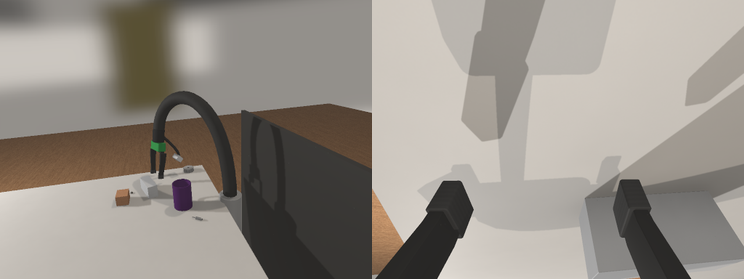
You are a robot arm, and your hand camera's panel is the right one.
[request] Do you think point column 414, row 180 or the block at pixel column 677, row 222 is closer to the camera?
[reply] Of point column 414, row 180 and the block at pixel column 677, row 222, the shallower in depth is point column 414, row 180.
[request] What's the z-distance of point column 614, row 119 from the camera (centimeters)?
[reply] Point column 614, row 119 lies at roughly 10.5 centimeters from the camera.
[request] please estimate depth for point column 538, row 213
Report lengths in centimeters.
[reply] Judging by eye, point column 538, row 213 is 18.4 centimeters from the camera.
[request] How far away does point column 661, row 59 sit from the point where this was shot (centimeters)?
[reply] Looking through the camera, point column 661, row 59 is about 8.2 centimeters away.
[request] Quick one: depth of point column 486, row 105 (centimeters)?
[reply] From the viewpoint of this photo, point column 486, row 105 is 9.1 centimeters away.
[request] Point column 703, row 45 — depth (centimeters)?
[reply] Point column 703, row 45 lies at roughly 7.9 centimeters from the camera.
